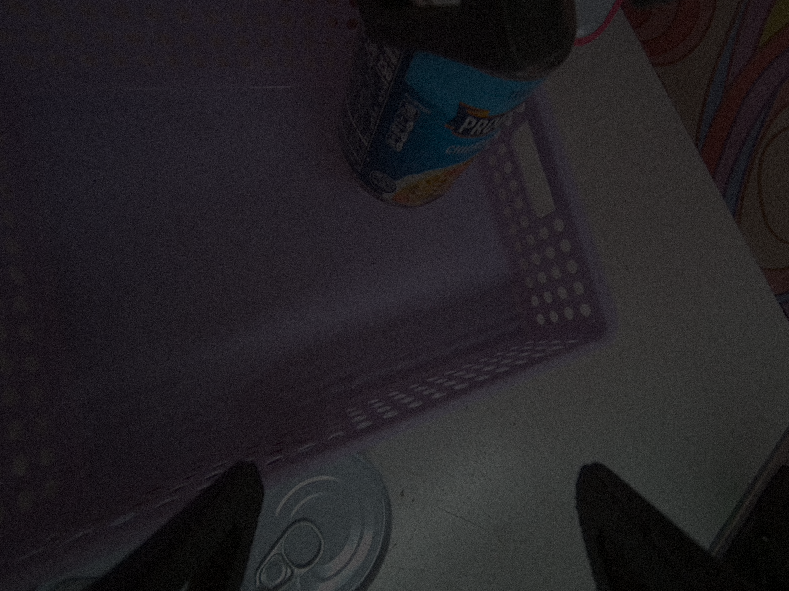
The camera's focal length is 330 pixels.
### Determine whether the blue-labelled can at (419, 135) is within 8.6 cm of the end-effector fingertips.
No.

